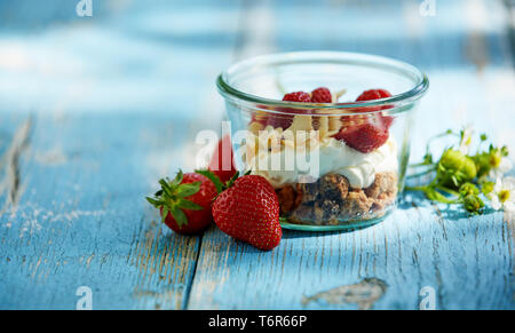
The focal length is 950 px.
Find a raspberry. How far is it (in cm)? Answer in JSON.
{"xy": [364, 136], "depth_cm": 47.5}
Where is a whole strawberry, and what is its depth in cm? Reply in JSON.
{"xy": [250, 212], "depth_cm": 46.3}
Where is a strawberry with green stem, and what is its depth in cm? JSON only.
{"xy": [185, 201], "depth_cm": 47.6}
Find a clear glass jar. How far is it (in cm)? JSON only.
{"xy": [324, 136], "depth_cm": 47.7}
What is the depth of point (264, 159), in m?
0.485
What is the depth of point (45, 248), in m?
0.490
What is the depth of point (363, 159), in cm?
47.9
